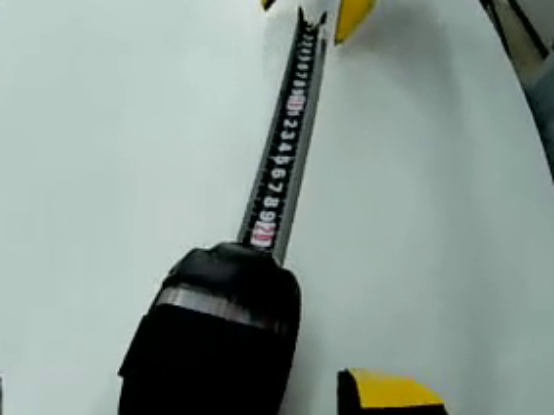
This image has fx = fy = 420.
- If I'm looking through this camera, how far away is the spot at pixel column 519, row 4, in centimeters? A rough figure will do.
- Around 206 cm.
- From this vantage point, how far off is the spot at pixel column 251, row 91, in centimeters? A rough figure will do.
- Around 29 cm.
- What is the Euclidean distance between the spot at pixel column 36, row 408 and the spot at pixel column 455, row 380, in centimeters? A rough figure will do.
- Around 20 cm.
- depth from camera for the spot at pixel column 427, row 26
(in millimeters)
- Around 379 mm.
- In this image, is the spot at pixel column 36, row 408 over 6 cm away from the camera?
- Yes.
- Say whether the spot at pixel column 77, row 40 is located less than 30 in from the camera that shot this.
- Yes.
